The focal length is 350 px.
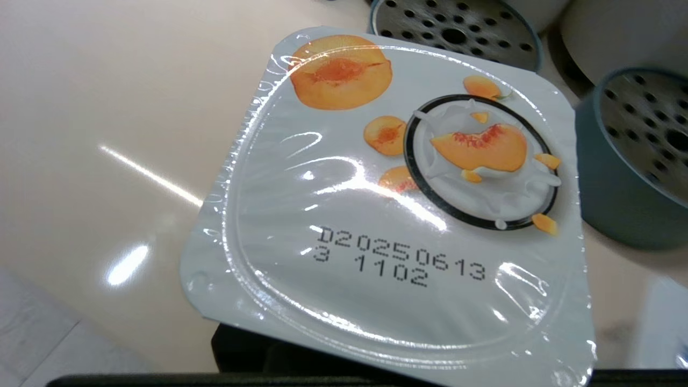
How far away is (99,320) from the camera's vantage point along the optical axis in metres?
0.18

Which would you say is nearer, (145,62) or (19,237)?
(19,237)

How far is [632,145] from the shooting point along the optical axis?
22.9 cm

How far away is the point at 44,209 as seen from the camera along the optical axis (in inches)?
8.16

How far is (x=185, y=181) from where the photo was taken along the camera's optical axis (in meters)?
0.23

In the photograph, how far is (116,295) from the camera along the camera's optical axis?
0.19 meters

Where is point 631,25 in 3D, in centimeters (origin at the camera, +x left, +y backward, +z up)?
(-21.0, -25.8, 12.4)

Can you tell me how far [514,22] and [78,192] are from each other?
32.8cm

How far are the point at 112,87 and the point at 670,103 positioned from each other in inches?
15.94

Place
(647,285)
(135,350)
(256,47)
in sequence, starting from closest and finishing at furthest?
(135,350) < (647,285) < (256,47)

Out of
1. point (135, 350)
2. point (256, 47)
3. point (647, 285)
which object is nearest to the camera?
point (135, 350)

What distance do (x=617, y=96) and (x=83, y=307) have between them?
14.26 inches

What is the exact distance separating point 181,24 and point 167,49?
33mm

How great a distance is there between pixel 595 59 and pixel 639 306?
192 mm

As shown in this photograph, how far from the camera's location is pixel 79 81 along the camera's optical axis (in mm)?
258

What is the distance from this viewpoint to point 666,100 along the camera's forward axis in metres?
0.25

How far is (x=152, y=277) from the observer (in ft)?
0.64

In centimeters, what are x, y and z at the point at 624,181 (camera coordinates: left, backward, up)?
(-17.3, -21.7, 0.8)

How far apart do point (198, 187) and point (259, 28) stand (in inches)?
6.57

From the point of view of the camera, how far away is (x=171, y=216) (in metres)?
0.21

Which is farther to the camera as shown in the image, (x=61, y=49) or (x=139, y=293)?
(x=61, y=49)

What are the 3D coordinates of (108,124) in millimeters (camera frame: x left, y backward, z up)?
(164, -242, 48)

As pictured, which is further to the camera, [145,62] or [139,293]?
[145,62]
